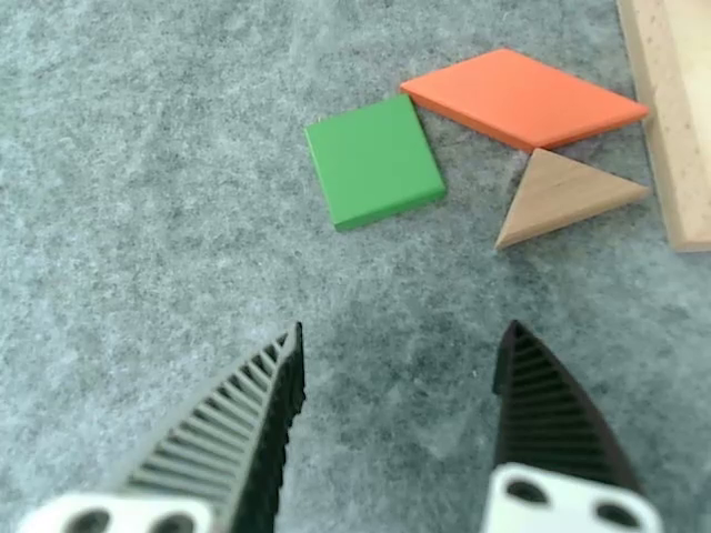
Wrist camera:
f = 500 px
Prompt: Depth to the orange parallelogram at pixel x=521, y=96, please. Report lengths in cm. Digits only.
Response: 14.7

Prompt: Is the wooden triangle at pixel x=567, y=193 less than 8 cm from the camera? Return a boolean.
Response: False

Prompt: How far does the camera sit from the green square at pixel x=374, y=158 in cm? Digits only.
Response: 14.4

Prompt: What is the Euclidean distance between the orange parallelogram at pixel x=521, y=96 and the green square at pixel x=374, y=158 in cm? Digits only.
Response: 4.7

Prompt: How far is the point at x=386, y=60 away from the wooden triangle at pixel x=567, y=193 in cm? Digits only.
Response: 6.7

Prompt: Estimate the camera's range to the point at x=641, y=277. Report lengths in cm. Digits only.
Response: 13.6

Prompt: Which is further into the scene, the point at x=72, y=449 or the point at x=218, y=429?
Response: point at x=72, y=449

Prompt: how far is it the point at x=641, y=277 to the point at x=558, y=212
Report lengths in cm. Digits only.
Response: 2.8

